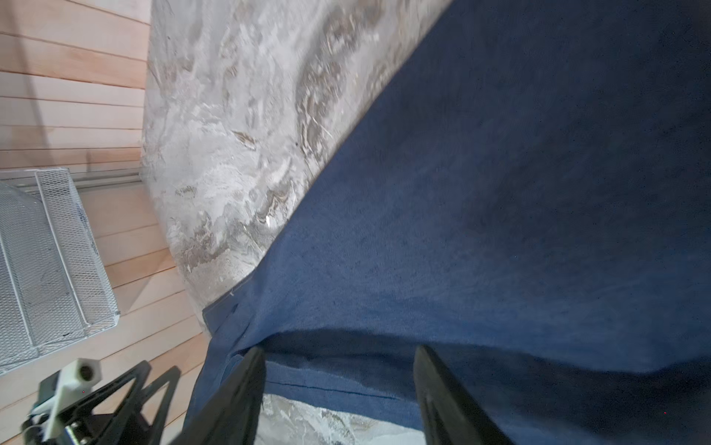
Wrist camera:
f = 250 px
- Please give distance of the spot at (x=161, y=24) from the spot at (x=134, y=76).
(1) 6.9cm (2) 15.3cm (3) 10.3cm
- 2
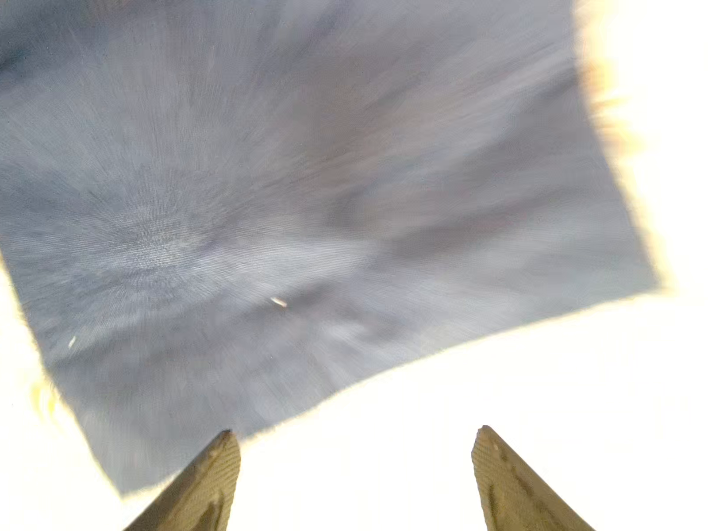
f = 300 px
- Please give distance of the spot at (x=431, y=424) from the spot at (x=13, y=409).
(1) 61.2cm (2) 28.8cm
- 2
